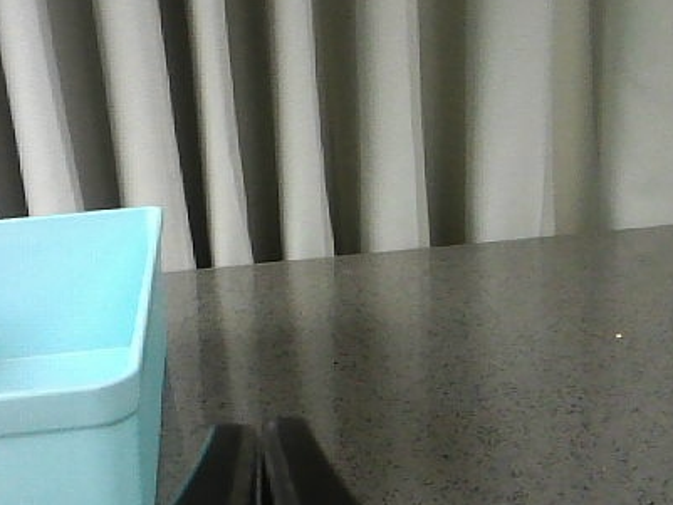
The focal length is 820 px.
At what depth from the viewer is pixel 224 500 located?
0.296ft

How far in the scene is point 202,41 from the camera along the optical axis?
2.362 feet

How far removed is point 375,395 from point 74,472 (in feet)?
0.807

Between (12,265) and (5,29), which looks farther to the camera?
(5,29)

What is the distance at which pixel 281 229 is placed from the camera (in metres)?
0.803

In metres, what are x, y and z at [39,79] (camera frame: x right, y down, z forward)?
(-0.261, -0.152, 0.712)

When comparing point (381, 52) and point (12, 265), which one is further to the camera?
point (381, 52)

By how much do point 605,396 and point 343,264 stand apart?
1.089 ft

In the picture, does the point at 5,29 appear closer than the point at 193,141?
Yes

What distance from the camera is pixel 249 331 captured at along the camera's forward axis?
603mm

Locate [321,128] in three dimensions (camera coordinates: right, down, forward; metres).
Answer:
(-0.014, -0.116, 0.774)

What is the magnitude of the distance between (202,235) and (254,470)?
710 millimetres

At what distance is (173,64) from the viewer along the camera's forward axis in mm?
747

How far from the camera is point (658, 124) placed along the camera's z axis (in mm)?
798

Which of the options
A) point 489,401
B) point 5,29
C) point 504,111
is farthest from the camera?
point 504,111

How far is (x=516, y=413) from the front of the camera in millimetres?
454

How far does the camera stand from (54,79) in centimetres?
71.8

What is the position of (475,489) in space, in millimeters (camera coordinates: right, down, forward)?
(64, 109, 384)

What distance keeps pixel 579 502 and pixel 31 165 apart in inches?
22.32

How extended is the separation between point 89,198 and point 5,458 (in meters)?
0.537

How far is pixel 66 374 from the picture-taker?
53.7 centimetres

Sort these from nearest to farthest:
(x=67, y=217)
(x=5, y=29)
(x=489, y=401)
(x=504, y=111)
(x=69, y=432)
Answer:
(x=69, y=432) → (x=489, y=401) → (x=67, y=217) → (x=5, y=29) → (x=504, y=111)

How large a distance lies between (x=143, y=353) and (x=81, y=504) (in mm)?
56
